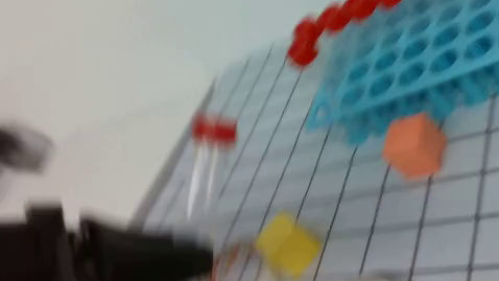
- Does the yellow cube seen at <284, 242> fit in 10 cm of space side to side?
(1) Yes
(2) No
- 1
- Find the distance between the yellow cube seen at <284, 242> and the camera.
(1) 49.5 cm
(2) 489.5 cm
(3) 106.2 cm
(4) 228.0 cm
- 1
